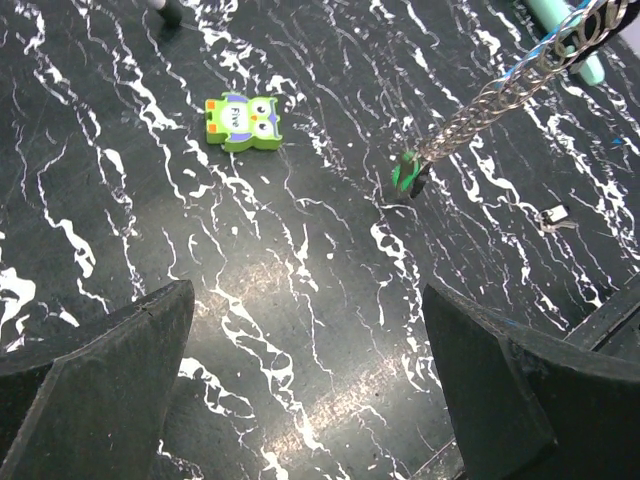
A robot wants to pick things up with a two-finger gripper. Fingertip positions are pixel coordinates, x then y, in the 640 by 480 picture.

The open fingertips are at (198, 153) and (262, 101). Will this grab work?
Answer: No

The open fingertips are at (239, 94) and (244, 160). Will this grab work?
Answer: Yes

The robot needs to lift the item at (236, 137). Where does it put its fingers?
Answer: [[224, 166], [238, 89]]

